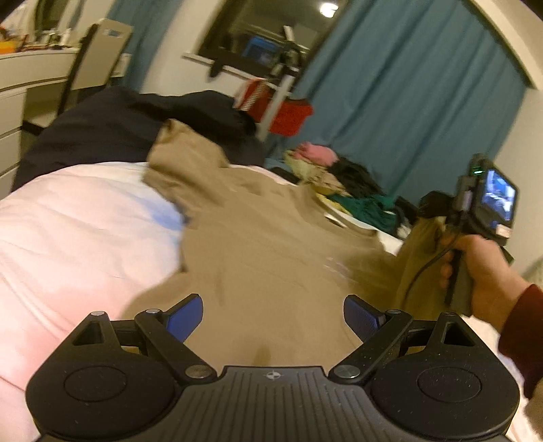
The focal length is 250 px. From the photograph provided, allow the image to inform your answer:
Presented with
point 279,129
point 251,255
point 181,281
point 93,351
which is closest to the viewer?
point 93,351

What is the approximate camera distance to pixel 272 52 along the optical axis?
1.434 m

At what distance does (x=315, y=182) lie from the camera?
4.141 feet

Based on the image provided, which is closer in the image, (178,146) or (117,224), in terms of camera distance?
(117,224)

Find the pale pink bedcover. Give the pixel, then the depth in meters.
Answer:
[78,238], 0.229 meters

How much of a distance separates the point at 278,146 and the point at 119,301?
1399mm

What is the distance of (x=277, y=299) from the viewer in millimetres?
305

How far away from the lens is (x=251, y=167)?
0.594m

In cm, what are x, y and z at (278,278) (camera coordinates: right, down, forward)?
(0.7, 5.0, 33.2)

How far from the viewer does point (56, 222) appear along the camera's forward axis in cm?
22.3

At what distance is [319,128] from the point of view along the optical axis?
4.739 ft

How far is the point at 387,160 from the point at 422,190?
44.1 centimetres

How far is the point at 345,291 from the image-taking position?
0.376 m

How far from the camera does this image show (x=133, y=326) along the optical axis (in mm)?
86

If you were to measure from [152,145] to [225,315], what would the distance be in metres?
0.319

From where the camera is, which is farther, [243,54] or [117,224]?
[243,54]

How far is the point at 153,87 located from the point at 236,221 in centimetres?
173.6

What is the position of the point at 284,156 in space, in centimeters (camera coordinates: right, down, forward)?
(6.7, -47.4, 141.0)
